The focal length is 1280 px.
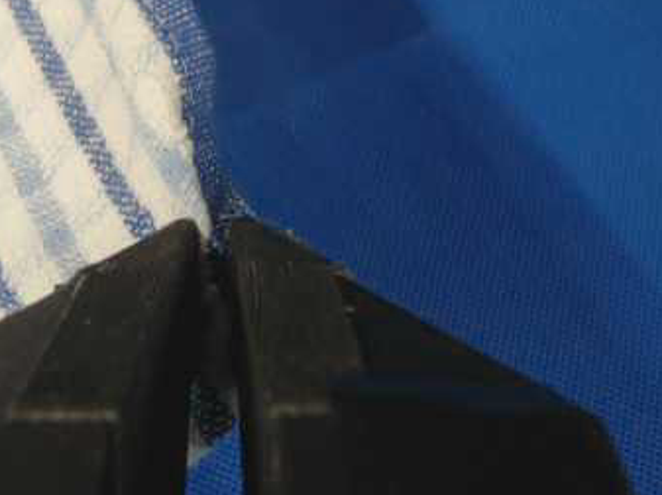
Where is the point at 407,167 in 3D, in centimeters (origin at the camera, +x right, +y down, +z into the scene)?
(1.6, -1.7, 26.7)

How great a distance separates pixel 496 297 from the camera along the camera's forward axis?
25.4cm

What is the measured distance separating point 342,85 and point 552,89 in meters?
0.046

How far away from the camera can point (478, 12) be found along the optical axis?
289 millimetres

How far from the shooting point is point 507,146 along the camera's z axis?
27.4 cm

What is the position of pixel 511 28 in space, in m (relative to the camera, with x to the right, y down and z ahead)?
(0.040, -0.049, 0.288)

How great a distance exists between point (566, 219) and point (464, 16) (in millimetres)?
54

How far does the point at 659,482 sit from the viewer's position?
239 millimetres

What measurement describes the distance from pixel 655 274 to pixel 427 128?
5.5 centimetres

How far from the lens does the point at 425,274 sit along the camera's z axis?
0.255 meters

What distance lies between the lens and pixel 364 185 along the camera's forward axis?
26.4cm

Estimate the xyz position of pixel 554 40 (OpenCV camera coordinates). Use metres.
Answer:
(0.049, -0.046, 0.287)

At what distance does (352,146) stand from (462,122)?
0.97 inches

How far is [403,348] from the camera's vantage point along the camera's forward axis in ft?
0.341

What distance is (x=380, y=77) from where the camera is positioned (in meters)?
0.279

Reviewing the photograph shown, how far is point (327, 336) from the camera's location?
4.16 inches
